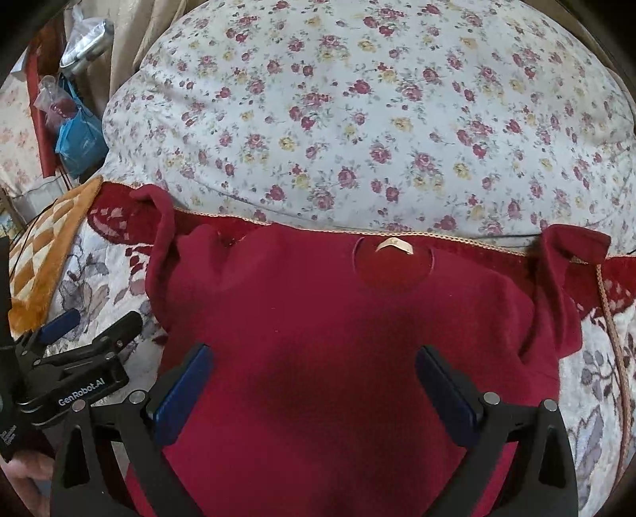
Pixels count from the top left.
Q1. Is it more than 50 cm from the camera to the big floral duvet seen at x=358, y=119?
A) No
B) Yes
A1. A)

Q2. Is it more than 70 cm from the camera to point x=389, y=132?
A) Yes
B) No
A2. B)

Q3. Is it more than 70 cm from the camera to point x=289, y=195?
A) Yes
B) No
A3. B)

Q4. Is it more than 16 cm from the camera to point x=262, y=145?
A) No
B) Yes
A4. B)

